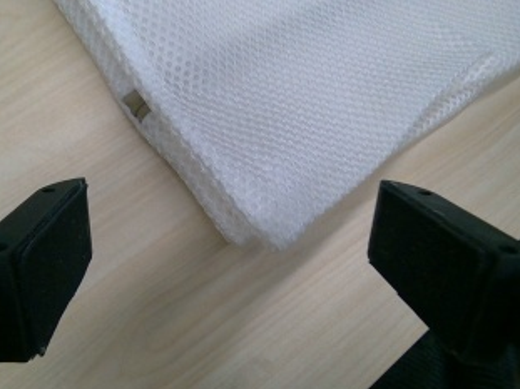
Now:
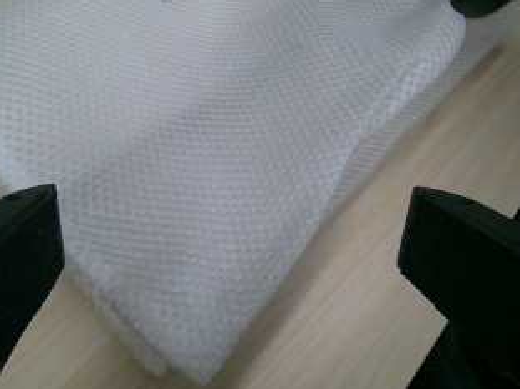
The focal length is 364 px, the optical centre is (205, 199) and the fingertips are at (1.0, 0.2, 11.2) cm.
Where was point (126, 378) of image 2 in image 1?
[206, 248]
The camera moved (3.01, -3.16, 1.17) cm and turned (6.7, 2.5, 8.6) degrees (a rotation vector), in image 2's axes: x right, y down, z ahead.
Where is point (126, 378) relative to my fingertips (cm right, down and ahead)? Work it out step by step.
Match in image 1: (206, 248)
Lens distortion: small
Without the rotation = (206, 248) rotated by (-6.7, -2.5, -8.6) degrees = (201, 293)
Disparity in y = 293 - 378 = -85 px
Pixels from centre = 293 - 199 = 94 px
Depth = (focal length × move down - pixels from centre × move ahead) / disparity = (364 × (-3.16) - 94 × 1.17) / (-85) = (-1150.24 - 109.98) / (-85) = -1260.22 / (-85) = 14.8 cm
Right of the camera = (x - centre x) × depth / focal length = (126 - 205) × 14.8 / 364 = -3.2 cm
Down from the camera = (y - centre y) × depth / focal length = (378 - 199) × 14.8 / 364 = 7.3 cm
Offset = (right, down, depth) - fingertips = (-3.2, 7.3, 14.8) - (1.0, 0.2, 11.2) = (-4.2, 7.1, 3.6) cm
Would closing now pinch that exact spot? no
